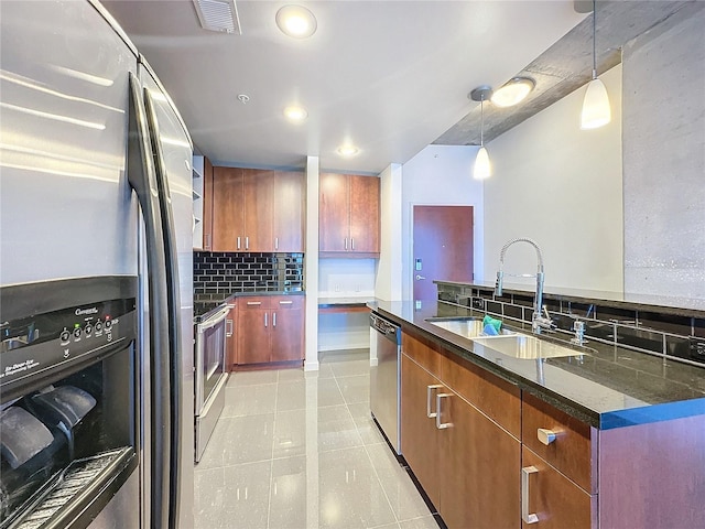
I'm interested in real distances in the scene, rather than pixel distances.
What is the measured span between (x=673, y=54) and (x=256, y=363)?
4.66m

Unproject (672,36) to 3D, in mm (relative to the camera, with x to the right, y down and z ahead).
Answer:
(2430, -1728, 2465)

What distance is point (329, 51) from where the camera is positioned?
1.86 m

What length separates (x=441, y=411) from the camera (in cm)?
148

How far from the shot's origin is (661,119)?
255cm

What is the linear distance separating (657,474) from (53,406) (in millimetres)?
1336

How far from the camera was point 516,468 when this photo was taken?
3.36 ft

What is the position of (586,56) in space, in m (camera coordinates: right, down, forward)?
(2.02, -1.79, 2.80)

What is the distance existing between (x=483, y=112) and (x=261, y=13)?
2802mm

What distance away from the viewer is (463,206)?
16.0 feet

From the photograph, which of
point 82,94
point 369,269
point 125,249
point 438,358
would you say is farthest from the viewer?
point 369,269

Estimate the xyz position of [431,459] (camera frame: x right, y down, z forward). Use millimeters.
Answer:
(382, 944, 1575)

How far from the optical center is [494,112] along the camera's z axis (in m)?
3.81

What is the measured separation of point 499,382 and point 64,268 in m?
1.18

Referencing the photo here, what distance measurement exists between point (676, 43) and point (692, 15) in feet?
0.56

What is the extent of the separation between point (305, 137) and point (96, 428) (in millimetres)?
2984

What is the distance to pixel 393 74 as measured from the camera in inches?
82.0

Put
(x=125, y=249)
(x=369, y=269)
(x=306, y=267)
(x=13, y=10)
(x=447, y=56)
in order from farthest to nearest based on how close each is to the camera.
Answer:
(x=369, y=269), (x=306, y=267), (x=447, y=56), (x=125, y=249), (x=13, y=10)

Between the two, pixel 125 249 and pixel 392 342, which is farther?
pixel 392 342

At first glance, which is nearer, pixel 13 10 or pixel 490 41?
pixel 13 10

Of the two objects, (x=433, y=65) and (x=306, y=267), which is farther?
(x=306, y=267)

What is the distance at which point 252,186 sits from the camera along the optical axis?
4004mm

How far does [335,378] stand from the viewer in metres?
3.53
